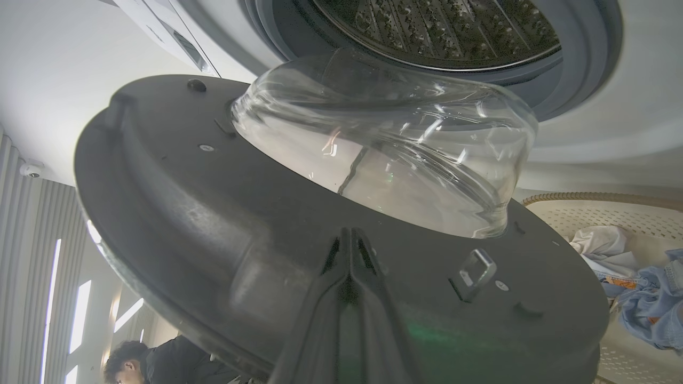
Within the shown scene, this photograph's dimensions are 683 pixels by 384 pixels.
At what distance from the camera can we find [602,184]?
364 millimetres

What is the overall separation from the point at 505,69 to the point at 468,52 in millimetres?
69

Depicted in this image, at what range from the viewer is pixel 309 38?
0.36 m

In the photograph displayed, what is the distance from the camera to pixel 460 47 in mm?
381

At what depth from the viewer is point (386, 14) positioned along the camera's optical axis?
0.40m

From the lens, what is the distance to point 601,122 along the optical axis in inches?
9.31

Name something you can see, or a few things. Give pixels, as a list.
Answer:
- metal latch hook [474,269]
- steel drum [443,26]
- person [160,362]

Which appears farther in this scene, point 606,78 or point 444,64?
point 444,64

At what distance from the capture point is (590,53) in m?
0.15

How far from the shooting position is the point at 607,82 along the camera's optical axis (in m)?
0.18

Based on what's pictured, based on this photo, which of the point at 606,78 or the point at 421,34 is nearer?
the point at 606,78

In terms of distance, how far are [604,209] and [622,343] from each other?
0.20 m

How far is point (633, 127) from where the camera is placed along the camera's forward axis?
221 millimetres

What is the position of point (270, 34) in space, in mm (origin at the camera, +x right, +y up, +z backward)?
(-84, 193, -318)

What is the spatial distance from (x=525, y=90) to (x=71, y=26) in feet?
6.23

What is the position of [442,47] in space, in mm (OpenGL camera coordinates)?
(152, 215, -386)

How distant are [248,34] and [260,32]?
22 mm
